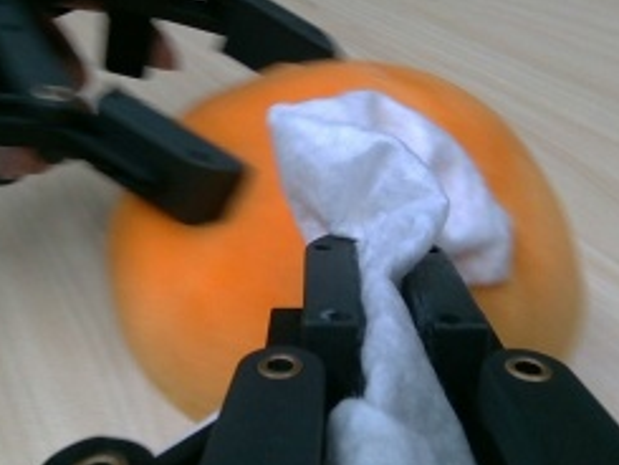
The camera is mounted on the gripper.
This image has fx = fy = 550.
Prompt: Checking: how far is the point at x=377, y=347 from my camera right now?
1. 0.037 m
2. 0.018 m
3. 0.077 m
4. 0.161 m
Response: 3

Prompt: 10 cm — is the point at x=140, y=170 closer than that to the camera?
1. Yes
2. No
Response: 2

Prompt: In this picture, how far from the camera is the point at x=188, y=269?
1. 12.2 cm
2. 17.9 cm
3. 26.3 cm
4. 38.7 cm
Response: 1

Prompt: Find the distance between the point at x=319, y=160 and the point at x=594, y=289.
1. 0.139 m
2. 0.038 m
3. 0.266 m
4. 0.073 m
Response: 1

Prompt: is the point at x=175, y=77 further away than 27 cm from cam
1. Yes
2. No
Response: 1

